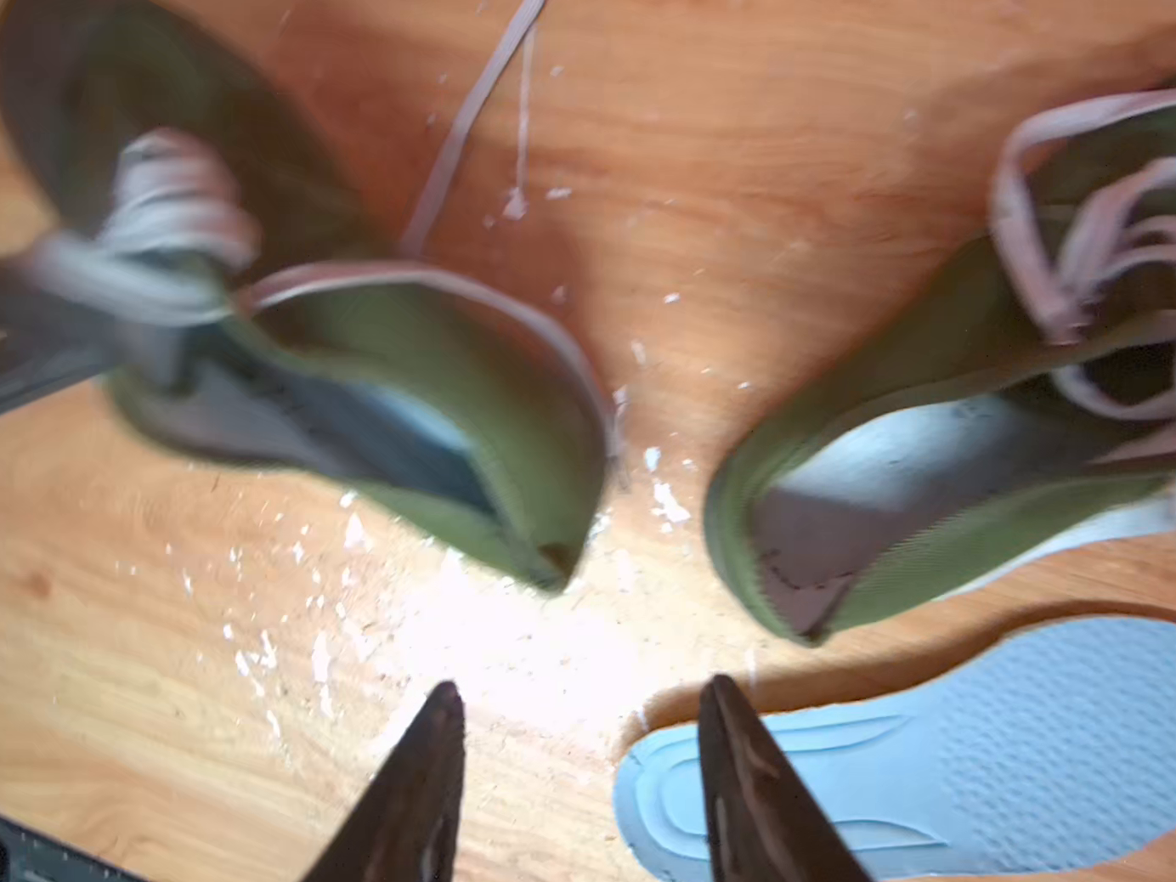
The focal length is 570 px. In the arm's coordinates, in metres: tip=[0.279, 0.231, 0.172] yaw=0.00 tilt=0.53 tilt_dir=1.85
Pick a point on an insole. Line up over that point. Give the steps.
Insole: at (1048, 756)
Where the gripper would land: (647, 526)
Error right in the picture ≈ 0.157 m
Error up in the picture ≈ -0.078 m
Picture right, in the arm's axes = (cos(yaw), sin(yaw)) = (cos(0.00), sin(0.00)) = (1.000, 0.000)
Picture up, in the arm's axes = (-sin(yaw), cos(yaw)) = (0.000, 1.000)
Move = error right × picture right + error up × picture up = 0.157 × (1.000, 0.000) + (-0.078) × (0.000, 1.000) = (0.157, -0.078) m
New position = tip + move = (0.279, 0.231) + (0.157, -0.078) = (0.436, 0.153) m
Length of the move = √(0.157² + (-0.078)²) = 0.175 m
Lined up already (within 0.02 m)? 0.175 ≥ 0.02, so no
